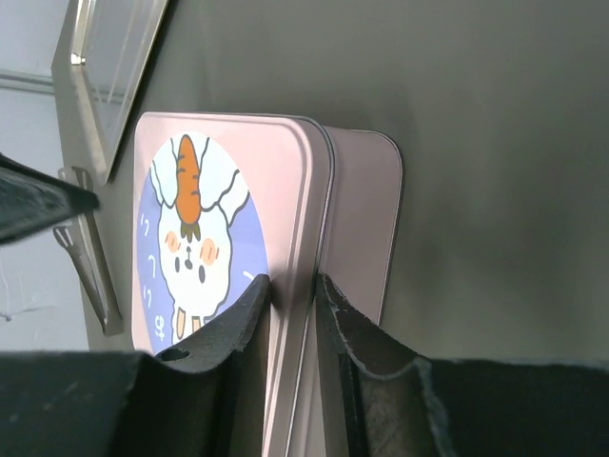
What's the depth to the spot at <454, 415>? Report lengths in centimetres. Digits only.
3.0
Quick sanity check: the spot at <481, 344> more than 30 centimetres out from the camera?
no
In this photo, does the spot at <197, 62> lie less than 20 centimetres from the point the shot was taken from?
no
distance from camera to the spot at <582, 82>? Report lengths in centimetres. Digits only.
12.0
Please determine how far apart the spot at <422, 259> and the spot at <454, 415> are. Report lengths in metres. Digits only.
0.143
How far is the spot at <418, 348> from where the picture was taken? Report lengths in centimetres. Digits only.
17.3
